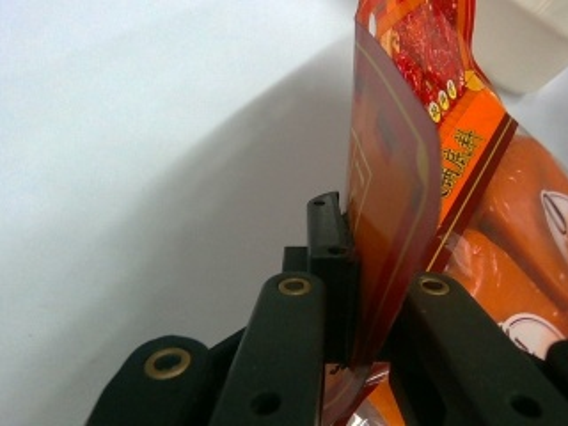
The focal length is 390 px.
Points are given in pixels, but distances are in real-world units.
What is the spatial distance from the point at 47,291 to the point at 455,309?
0.127 meters

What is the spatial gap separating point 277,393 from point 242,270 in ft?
0.335

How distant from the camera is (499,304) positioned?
0.110m

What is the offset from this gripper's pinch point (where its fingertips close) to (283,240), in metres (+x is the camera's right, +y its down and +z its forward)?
(-0.016, 0.004, 0.049)

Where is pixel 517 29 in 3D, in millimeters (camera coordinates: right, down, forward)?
(134, -106, 213)

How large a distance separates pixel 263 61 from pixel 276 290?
0.170 meters

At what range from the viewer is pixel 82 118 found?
6.58 inches

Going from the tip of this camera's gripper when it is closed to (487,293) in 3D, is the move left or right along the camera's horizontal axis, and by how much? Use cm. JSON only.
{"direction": "right", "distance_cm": 4.4}

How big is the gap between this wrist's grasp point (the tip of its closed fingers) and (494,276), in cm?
5.1

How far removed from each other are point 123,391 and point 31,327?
93 mm

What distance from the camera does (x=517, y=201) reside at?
0.458 ft

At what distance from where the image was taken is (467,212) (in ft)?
0.405

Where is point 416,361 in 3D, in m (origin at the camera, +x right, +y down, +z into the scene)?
(0.024, 0.027, 0.070)

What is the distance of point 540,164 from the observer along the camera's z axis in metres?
0.159

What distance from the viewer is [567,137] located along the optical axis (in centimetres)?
25.0

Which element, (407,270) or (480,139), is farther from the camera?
(480,139)

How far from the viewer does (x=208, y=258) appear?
0.491 feet

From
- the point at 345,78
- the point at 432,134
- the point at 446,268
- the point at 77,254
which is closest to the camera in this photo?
the point at 432,134

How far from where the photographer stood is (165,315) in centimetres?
13.6

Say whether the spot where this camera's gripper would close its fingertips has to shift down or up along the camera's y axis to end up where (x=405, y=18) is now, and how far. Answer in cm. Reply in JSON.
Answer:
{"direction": "up", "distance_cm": 7.3}

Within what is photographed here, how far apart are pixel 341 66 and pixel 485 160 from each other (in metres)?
0.116

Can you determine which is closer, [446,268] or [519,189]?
[446,268]

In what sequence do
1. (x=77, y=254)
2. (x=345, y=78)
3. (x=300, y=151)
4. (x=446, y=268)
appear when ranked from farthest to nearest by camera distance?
(x=345, y=78) → (x=300, y=151) → (x=77, y=254) → (x=446, y=268)

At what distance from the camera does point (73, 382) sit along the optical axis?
120 mm

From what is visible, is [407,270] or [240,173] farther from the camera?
[240,173]

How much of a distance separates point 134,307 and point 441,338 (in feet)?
0.354

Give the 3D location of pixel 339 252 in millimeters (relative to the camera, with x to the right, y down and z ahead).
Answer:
(12, 9, 84)
